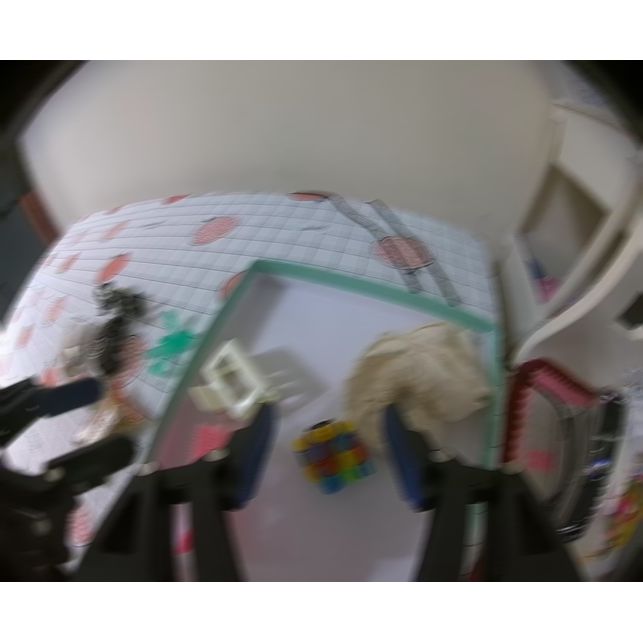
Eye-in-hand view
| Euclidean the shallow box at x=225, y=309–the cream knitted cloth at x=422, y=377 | 16.3 cm |
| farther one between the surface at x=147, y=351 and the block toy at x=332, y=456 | the surface at x=147, y=351 |
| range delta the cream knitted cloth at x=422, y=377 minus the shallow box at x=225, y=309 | -5.0 cm |
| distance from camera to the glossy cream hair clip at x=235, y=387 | 16.5 cm |
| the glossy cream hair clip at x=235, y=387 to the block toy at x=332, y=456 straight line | 8.2 cm |
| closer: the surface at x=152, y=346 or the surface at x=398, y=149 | the surface at x=152, y=346 |
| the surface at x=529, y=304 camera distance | 23.7 cm |
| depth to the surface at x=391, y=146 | 28.7 cm |
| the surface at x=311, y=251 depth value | 26.7 cm |
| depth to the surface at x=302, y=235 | 28.2 cm |
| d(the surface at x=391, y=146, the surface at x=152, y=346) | 42.7 cm |
